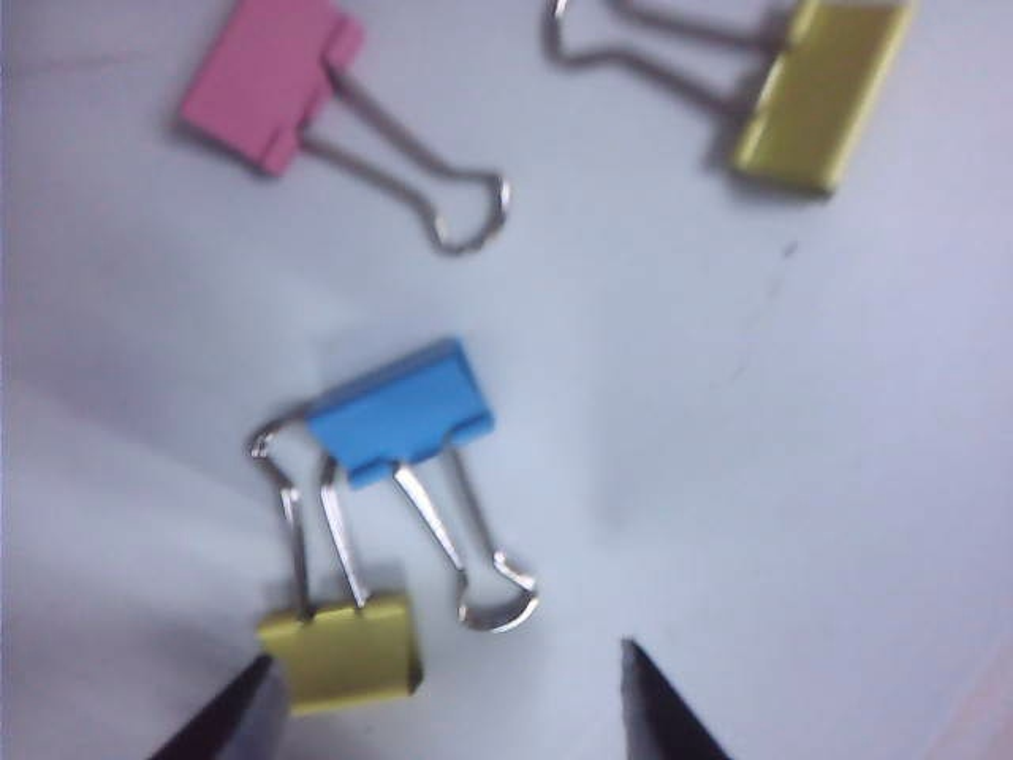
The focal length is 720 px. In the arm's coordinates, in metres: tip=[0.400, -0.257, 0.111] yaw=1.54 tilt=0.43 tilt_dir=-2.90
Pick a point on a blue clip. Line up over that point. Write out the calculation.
Blue clip: at (417, 407)
Going straight down, the gripper lands at: (485, 589)
Error right in the picture ~ -0.010 m
Error up in the picture ~ 0.033 m
Picture right, in the arm's axes = (cos(yaw), sin(yaw)) = (cos(1.54), sin(1.54)) = (0.031, 1.000)
Picture up, in the arm's axes = (-sin(yaw), cos(yaw)) = (-1.000, 0.031)
Move = error right * picture right + error up * picture up = -0.010 * (0.031, 1.000) + 0.033 * (-1.000, 0.031) = (-0.033, -0.009) m
New position = tip + move = (0.400, -0.257) + (-0.033, -0.009) = (0.367, -0.266) m
Distance to move = sqrt((-0.033)**2 + (-0.009)**2) = 0.034 m
Lined up before moving (within 0.02 m)? 0.034 >= 0.02, so no
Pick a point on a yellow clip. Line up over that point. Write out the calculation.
Yellow clip: at (820, 87)
Going straight down, the gripper lands at: (485, 589)
Error right in the picture ~ 0.048 m
Error up in the picture ~ 0.080 m
Picture right, in the arm's axes = (cos(yaw), sin(yaw)) = (cos(1.54), sin(1.54)) = (0.031, 1.000)
Picture up, in the arm's axes = (-sin(yaw), cos(yaw)) = (-1.000, 0.031)
Move = error right * picture right + error up * picture up = 0.048 * (0.031, 1.000) + 0.080 * (-1.000, 0.031) = (-0.079, 0.050) m
New position = tip + move = (0.400, -0.257) + (-0.079, 0.050) = (0.321, -0.207) m
Distance to move = sqrt((-0.079)**2 + 0.050**2) = 0.093 m
Lined up before moving (within 0.02 m)? 0.093 >= 0.02, so no
